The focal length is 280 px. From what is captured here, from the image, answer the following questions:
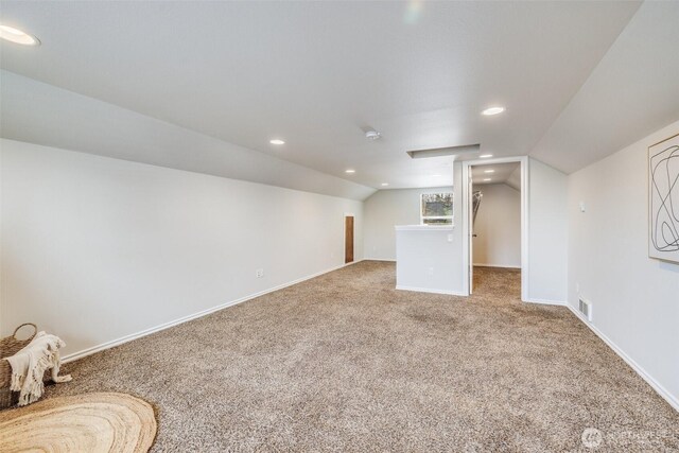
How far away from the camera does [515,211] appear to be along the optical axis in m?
7.18

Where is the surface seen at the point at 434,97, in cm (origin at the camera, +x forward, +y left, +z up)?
(219, -75, 103)

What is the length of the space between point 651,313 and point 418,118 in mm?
2437

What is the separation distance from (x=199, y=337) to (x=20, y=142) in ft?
7.94

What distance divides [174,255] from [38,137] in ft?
5.64

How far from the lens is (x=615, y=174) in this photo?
8.94 feet

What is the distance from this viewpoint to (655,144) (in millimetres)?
2066

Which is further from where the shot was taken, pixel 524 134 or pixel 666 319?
pixel 524 134

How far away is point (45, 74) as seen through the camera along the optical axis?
183cm

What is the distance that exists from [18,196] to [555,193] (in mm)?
6338

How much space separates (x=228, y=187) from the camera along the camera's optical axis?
172 inches

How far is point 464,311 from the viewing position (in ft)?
13.0

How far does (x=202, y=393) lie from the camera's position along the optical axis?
2.11 meters

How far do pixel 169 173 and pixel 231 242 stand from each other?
4.50 feet

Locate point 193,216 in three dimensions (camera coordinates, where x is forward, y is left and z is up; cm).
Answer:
(383, 203, 13)

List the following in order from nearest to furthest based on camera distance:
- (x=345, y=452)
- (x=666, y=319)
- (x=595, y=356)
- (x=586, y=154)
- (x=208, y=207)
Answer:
(x=345, y=452) → (x=666, y=319) → (x=595, y=356) → (x=586, y=154) → (x=208, y=207)

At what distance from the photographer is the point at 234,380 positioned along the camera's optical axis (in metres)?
2.28

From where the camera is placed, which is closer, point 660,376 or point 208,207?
point 660,376

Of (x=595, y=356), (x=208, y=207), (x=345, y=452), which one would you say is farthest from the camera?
(x=208, y=207)

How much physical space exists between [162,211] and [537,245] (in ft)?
17.7

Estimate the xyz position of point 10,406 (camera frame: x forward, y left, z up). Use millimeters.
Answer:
(1988, 2374, -1300)

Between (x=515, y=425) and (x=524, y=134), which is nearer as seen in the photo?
(x=515, y=425)

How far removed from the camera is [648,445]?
5.12ft
